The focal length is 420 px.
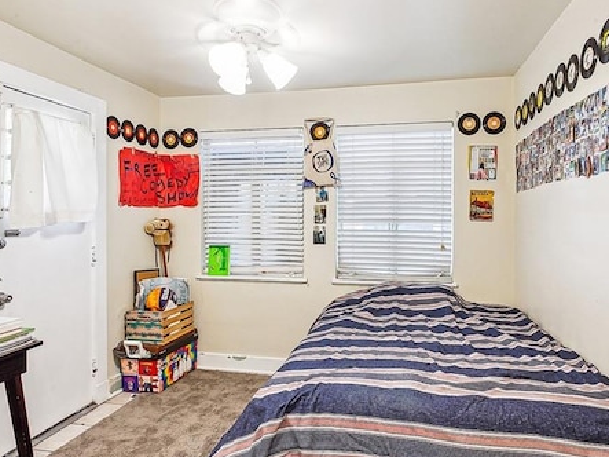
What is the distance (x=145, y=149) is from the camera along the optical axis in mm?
3851

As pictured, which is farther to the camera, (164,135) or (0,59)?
(164,135)

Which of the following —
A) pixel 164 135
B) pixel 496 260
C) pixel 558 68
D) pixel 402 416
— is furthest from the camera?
pixel 164 135

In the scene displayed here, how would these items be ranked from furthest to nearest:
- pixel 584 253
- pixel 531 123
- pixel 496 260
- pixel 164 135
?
pixel 164 135 > pixel 496 260 > pixel 531 123 > pixel 584 253

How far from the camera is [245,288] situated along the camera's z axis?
12.8 feet

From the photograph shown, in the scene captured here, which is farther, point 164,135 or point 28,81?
point 164,135

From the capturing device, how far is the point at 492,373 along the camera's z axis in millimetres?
1794

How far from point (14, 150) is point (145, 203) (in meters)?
1.31

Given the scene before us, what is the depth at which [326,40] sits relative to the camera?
2.63 m

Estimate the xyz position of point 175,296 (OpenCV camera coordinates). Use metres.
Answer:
(-1.12, 0.59, 3.74)

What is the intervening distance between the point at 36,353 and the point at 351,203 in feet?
8.27

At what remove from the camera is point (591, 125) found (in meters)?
1.89

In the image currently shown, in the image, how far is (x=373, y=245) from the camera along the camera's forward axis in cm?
367

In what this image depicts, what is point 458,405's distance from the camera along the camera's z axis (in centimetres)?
156

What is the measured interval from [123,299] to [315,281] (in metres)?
1.61

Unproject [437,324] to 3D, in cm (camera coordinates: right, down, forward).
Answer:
(83, 59, 257)

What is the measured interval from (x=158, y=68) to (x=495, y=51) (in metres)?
2.43

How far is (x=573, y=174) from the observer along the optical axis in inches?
82.6

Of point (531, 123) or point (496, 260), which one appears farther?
point (496, 260)

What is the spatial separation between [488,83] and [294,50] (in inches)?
65.4

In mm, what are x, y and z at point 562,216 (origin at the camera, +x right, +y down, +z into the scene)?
(1424, -65, 2257)

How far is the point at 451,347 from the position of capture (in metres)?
2.15

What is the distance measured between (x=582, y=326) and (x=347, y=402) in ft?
4.07
